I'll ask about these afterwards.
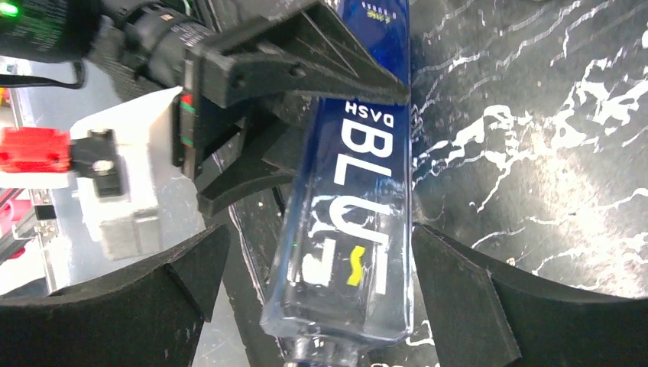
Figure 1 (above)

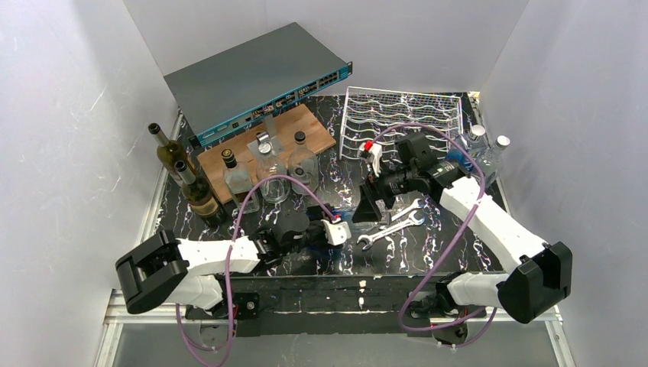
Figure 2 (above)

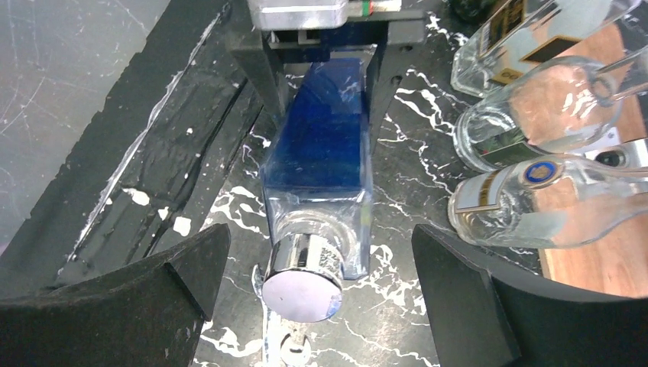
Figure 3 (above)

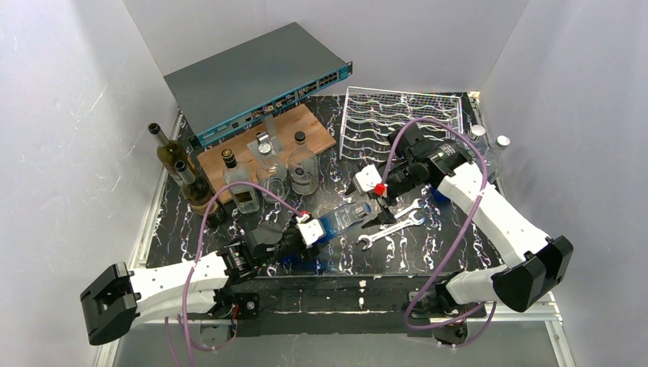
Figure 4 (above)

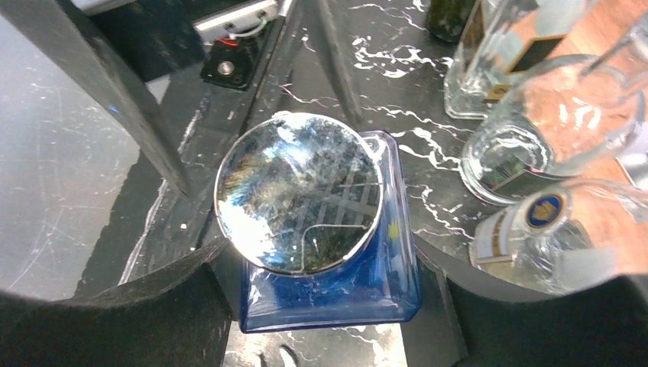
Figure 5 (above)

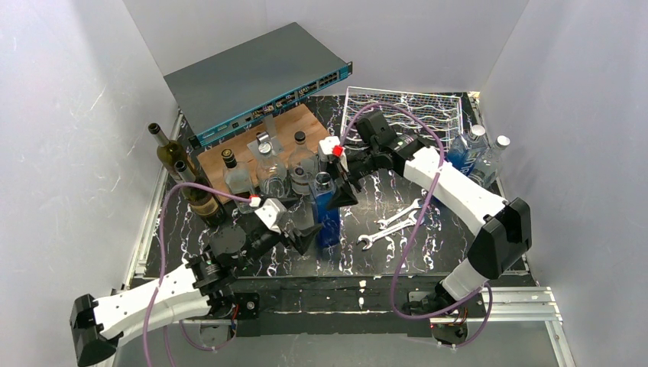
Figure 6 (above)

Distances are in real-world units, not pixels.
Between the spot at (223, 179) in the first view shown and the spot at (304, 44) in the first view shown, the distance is 94 mm.
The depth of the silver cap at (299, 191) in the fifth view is 97 mm.
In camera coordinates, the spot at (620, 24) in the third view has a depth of 531 mm.
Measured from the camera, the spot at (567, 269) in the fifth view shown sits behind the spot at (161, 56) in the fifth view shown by 32 mm.
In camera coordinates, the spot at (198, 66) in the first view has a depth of 137 mm.
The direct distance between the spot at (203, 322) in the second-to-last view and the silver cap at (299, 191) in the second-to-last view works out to 44 mm.
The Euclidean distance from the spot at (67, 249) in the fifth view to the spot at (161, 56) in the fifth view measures 339 mm.
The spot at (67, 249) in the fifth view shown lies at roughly 391 mm from the camera.
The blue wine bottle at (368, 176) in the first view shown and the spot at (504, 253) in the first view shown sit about 180 mm from each other.
